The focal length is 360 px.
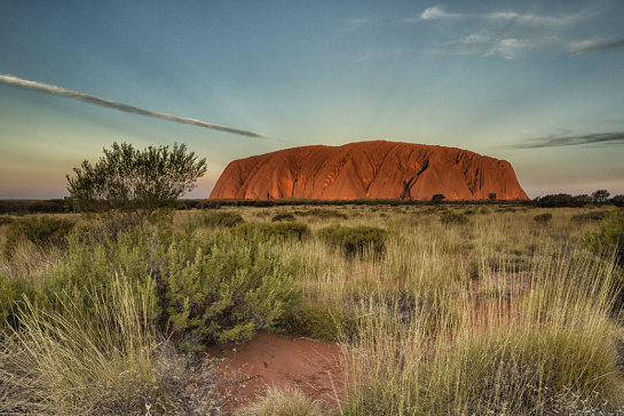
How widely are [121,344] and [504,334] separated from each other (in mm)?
3210

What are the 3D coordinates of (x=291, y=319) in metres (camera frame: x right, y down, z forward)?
(-0.26, 1.44, 4.57)

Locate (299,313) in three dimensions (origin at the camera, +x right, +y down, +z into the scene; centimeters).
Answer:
(-16, 138, 461)

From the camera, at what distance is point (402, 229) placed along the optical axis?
45.3ft

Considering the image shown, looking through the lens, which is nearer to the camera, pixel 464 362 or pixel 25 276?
pixel 464 362

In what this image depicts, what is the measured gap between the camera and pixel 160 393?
2.34 m

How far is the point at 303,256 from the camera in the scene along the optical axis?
7529 millimetres

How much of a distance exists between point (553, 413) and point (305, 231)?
33.4 feet

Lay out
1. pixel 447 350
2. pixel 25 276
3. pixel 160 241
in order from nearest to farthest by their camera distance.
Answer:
pixel 447 350, pixel 160 241, pixel 25 276

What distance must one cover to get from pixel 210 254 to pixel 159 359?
202 centimetres

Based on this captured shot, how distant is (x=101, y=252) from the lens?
384 centimetres

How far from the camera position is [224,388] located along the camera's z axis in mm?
2901

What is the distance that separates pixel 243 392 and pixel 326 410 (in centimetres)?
78

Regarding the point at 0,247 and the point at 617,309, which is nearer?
the point at 617,309

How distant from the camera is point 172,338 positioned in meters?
3.56

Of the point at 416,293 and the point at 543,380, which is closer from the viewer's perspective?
the point at 543,380

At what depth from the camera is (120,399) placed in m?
2.23

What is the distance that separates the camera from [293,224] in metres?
12.6

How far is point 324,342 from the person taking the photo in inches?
164

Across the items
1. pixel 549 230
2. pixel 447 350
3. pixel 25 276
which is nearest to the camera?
pixel 447 350

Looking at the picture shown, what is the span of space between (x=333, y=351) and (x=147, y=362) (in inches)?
82.7

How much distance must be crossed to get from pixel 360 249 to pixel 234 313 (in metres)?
6.53

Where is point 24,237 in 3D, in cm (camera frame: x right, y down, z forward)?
(-747, 78, 942)
